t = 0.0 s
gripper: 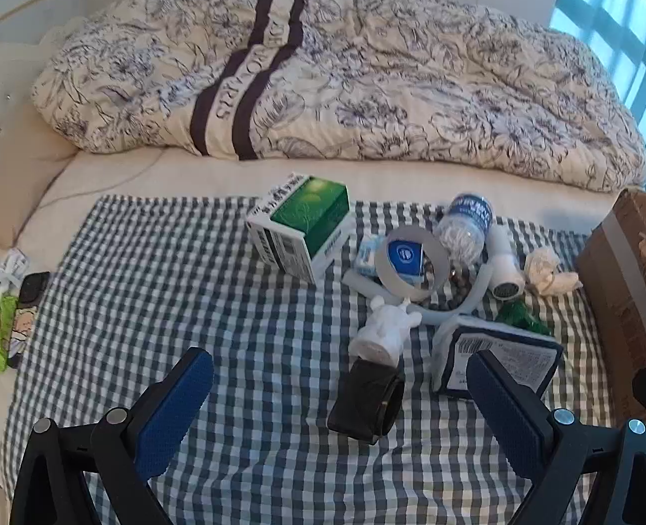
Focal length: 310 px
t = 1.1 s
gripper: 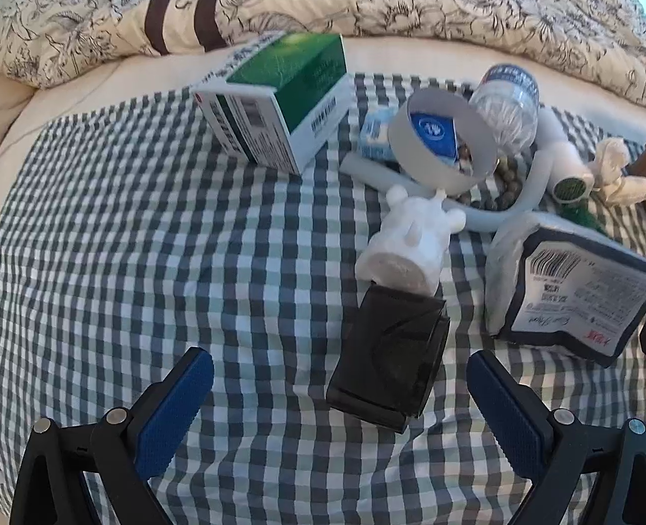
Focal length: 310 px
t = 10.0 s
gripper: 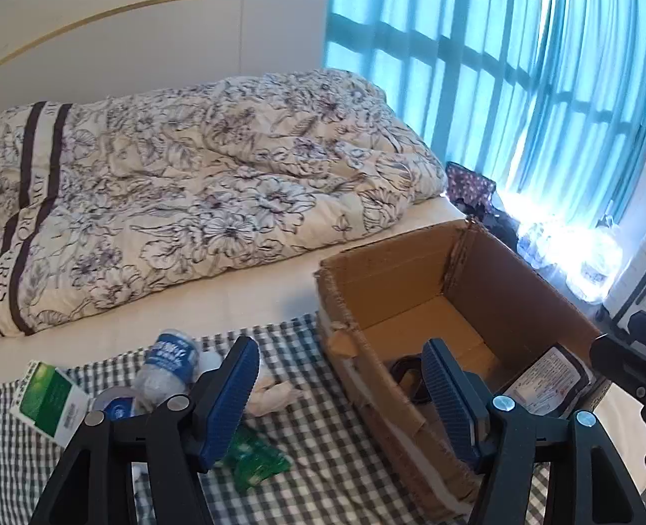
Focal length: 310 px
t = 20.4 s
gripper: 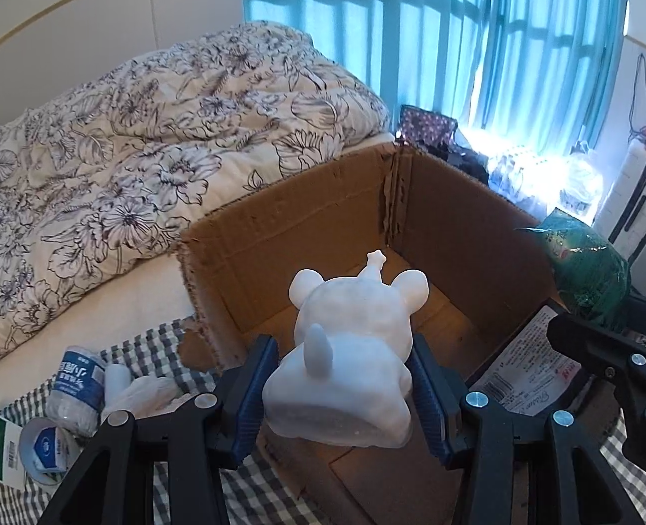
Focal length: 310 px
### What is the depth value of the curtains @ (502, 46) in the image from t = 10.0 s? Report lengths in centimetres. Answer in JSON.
{"estimate_cm": 124.4}

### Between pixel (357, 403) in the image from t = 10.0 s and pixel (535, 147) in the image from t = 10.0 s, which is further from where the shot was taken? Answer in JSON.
{"estimate": "pixel (535, 147) in the image from t = 10.0 s"}

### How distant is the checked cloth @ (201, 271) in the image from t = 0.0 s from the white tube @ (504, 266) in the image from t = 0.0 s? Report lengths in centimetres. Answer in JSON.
{"estimate_cm": 34.9}

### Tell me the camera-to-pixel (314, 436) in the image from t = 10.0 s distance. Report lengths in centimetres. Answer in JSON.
{"estimate_cm": 29.1}

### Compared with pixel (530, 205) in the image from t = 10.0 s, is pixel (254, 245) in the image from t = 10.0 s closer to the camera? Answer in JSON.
{"estimate": true}

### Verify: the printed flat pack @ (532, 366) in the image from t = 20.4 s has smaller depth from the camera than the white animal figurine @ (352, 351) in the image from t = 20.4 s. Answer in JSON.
{"estimate": false}

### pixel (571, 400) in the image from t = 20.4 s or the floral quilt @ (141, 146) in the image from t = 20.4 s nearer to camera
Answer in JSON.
{"estimate": "pixel (571, 400) in the image from t = 20.4 s"}

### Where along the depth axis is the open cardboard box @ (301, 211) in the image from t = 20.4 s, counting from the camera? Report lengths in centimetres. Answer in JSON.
{"estimate_cm": 25.0}

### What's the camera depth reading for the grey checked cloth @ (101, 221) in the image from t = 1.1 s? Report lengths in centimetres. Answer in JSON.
{"estimate_cm": 21.8}

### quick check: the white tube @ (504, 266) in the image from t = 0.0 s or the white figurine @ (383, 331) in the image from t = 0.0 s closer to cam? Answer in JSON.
{"estimate": "white figurine"}

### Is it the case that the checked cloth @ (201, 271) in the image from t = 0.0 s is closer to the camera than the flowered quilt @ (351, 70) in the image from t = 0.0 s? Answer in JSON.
{"estimate": true}

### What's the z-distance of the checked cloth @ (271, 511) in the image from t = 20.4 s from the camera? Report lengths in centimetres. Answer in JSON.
{"estimate_cm": 18.8}

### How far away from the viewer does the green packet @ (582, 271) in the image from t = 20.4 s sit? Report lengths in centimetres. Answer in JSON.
{"estimate_cm": 11.3}

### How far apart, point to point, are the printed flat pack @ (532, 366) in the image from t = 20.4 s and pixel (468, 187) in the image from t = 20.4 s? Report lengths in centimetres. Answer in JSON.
{"estimate_cm": 15.1}

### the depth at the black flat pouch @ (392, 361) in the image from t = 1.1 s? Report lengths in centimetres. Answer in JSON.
{"estimate_cm": 13.6}

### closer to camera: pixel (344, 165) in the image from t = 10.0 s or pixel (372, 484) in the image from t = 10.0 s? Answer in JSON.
{"estimate": "pixel (372, 484) in the image from t = 10.0 s"}

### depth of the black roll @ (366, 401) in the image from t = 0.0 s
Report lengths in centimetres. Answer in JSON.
{"estimate_cm": 23.0}

